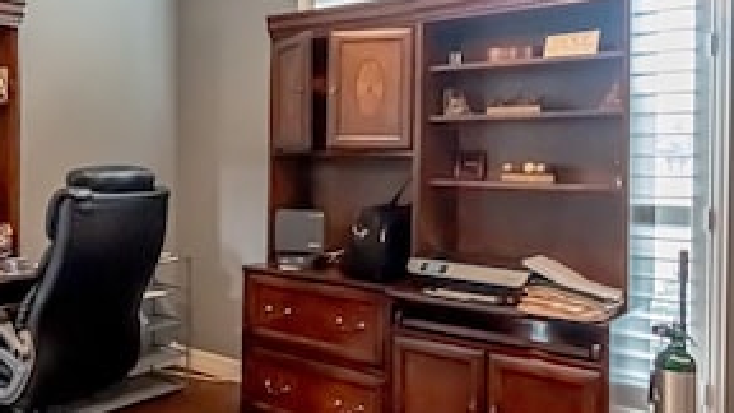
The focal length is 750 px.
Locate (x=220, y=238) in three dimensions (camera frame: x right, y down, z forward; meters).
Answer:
(-0.84, 0.18, 4.21)

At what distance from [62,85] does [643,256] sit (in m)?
2.73

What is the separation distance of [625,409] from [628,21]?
1414mm

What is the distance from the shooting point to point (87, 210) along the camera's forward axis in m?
2.28

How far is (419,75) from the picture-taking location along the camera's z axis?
124 inches

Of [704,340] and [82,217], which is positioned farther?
[704,340]

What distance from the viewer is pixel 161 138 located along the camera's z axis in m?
4.24

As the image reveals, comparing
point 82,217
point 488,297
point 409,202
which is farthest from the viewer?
point 409,202

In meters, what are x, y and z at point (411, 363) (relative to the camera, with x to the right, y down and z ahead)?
(0.14, 0.58, 2.97)

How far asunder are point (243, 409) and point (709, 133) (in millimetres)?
2161

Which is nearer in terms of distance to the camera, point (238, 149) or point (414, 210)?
point (414, 210)

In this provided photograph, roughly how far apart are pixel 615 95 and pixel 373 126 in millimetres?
907

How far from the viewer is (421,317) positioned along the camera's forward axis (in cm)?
299

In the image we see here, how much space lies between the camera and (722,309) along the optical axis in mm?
2998

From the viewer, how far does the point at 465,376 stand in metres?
2.86

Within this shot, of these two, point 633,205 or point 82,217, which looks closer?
point 82,217

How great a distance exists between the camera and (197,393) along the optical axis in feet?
13.0

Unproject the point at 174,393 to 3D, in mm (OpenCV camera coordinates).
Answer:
(-1020, 983, 3909)

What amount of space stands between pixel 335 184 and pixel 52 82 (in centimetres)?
153

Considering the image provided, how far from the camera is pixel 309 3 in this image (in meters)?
3.82

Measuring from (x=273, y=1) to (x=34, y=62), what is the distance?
130 centimetres

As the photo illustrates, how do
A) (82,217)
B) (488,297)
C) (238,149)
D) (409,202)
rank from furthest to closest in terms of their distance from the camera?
(238,149) → (409,202) → (488,297) → (82,217)

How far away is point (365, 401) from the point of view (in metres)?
3.10
